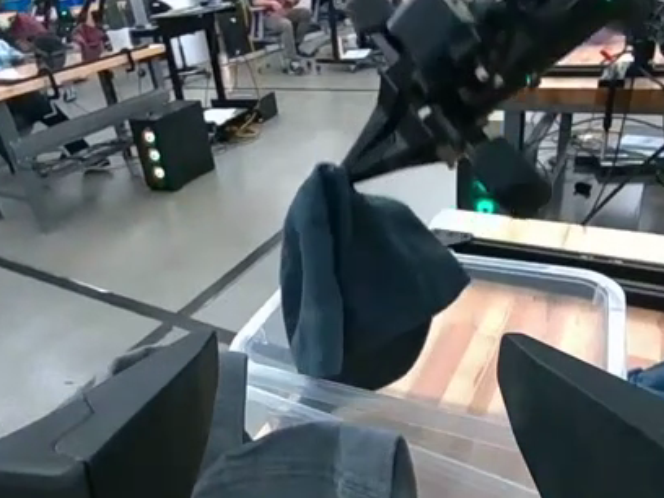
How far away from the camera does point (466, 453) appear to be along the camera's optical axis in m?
0.286

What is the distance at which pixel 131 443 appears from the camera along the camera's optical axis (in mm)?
65

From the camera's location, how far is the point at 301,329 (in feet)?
1.167

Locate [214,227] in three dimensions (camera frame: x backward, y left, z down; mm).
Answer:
(-2958, 665, -121)

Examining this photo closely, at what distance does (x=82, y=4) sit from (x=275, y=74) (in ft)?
9.329

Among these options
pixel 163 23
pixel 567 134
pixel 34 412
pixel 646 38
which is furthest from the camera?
pixel 163 23

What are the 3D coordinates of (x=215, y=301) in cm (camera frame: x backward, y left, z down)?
(-229.9, 51.2, 23.3)

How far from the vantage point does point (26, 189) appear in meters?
3.123

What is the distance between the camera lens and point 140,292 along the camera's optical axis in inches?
95.60

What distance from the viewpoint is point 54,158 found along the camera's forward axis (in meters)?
3.630

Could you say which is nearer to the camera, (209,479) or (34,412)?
(209,479)

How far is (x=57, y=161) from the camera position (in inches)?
137.96

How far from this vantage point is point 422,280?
0.379m

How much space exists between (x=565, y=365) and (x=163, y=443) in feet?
0.218

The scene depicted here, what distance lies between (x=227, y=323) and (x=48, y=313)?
880mm

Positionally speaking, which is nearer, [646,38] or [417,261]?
[417,261]

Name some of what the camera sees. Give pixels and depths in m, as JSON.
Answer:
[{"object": "dark blue fabric hat", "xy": [357, 280], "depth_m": 0.367}]

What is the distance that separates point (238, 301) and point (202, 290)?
21.8 cm
